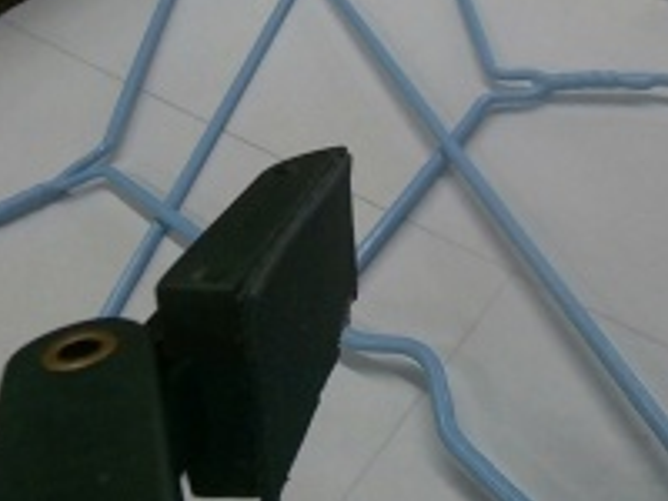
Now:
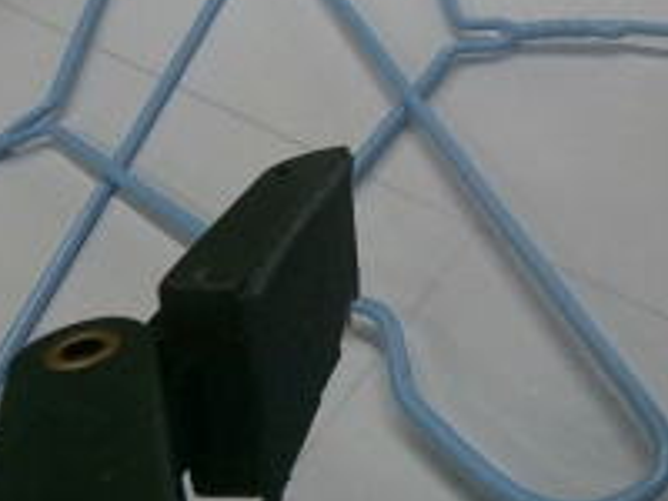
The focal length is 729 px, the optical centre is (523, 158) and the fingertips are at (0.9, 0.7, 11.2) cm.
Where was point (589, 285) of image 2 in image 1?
[621, 328]
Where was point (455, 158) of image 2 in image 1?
[492, 204]
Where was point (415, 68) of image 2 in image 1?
[452, 116]
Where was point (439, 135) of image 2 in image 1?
[475, 181]
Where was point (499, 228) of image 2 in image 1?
[534, 272]
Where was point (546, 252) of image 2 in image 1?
[579, 295]
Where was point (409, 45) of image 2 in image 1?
[445, 94]
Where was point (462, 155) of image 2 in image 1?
[498, 201]
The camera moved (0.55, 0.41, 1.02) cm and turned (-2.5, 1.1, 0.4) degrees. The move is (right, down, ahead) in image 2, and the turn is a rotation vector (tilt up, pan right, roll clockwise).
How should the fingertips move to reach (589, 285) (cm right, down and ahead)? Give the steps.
Match in image 1: (621, 328)
Lens distortion: small
Without the rotation = (621, 328) rotated by (2.5, -1.1, -0.4) degrees = (607, 294)
Shift in x = 607 - 589 = 18 px
Pixels from centre = 607 - 523 = 84 px
Depth = (focal length × move right - pixels from centre × move ahead) / shift = (729 × 0.55 - 84 × 1.02) / 18 = (400.95 - 85.68) / 18 = 315.27 / 18 = 17.5 cm
Right of the camera = (x - centre x) × depth / focal length = (589 - 523) × 17.5 / 729 = 1.6 cm
Down from the camera = (y - centre y) × depth / focal length = (285 - 158) × 17.5 / 729 = 3.0 cm
Offset = (right, down, depth) - fingertips = (1.6, 3.0, 17.5) - (0.9, 0.7, 11.2) = (0.7, 2.3, 6.3) cm
Between the fingers? no
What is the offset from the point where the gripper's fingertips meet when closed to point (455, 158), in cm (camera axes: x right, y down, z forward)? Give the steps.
Match in image 1: (492, 204)
Lens distortion: small
Without the rotation = (492, 204) rotated by (2.5, -1.1, -0.4) degrees = (478, 172)
Shift in x = 478 - 455 = 23 px
Pixels from centre = 478 - 523 = -45 px
Depth = (focal length × move right - pixels from centre × move ahead) / shift = (729 × 0.55 - (-45) × 1.02) / 23 = (400.95 - (-45.9)) / 23 = 446.85 / 23 = 19.4 cm
Right of the camera = (x - centre x) × depth / focal length = (455 - 523) × 19.4 / 729 = -1.8 cm
Down from the camera = (y - centre y) × depth / focal length = (158 - 158) × 19.4 / 729 = 0.0 cm
Offset = (right, down, depth) - fingertips = (-1.8, 0.0, 19.4) - (0.9, 0.7, 11.2) = (-2.7, -0.7, 8.2) cm
Between the fingers? no
